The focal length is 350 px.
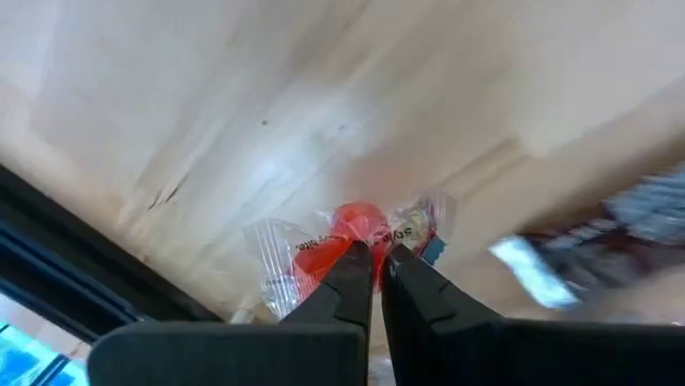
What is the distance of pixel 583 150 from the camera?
3.97 inches

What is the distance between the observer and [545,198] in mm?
112

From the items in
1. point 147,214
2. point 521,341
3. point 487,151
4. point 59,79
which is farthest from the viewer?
point 147,214

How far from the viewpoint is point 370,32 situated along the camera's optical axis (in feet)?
0.319

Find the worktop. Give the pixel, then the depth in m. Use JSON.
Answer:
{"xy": [215, 107], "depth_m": 0.123}

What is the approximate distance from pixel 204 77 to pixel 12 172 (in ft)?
0.414

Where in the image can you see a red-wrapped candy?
[340, 229]

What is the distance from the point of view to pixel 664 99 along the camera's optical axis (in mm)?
88

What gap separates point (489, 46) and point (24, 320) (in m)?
0.362

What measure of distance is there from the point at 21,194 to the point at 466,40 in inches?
7.97

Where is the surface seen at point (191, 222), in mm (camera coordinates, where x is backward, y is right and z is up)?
(-161, -72, -12)

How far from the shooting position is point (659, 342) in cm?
3.5

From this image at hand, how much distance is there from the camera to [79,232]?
17.0 cm

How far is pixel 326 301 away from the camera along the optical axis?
66 millimetres

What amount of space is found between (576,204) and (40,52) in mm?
192

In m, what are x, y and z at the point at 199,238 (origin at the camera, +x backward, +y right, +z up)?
(-0.166, -0.070, -0.020)

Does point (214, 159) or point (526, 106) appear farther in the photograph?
point (214, 159)

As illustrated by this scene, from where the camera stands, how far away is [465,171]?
114mm

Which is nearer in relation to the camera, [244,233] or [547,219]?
[547,219]
